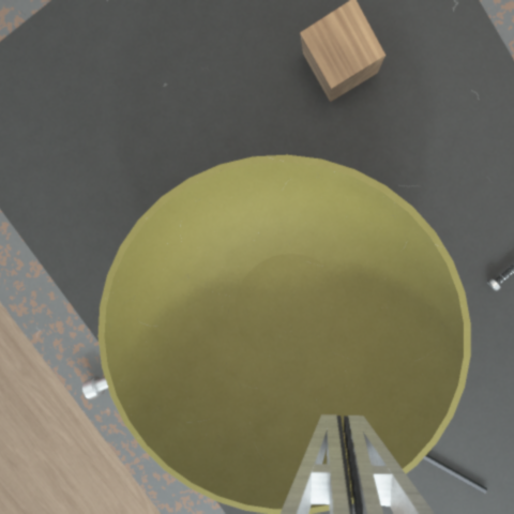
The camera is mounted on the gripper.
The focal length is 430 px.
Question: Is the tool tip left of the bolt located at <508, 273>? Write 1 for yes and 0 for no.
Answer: 1

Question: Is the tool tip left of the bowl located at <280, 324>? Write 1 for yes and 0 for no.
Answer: 0

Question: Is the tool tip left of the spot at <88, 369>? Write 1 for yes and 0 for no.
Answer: 0

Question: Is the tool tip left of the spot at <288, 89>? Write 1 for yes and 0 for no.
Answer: 0

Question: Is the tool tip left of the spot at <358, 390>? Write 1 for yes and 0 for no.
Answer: 1

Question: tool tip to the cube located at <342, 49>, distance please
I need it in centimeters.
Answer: About 17.4 cm.

